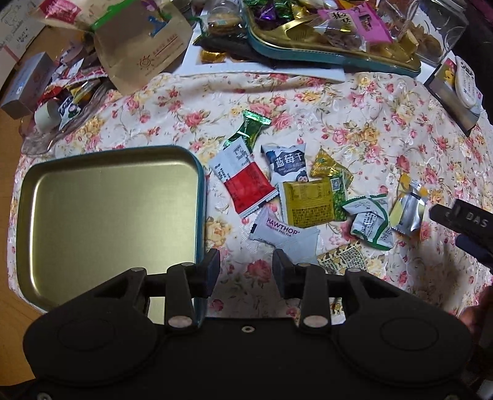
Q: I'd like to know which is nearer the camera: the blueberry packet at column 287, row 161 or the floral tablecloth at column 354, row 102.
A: The blueberry packet.
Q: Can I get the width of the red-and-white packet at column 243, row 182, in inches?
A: 1.5 inches.
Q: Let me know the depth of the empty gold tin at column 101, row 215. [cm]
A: 24.1 centimetres.
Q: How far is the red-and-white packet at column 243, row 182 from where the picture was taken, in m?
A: 0.229 metres.
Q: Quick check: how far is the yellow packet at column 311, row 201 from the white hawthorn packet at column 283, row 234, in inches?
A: 1.7 inches.
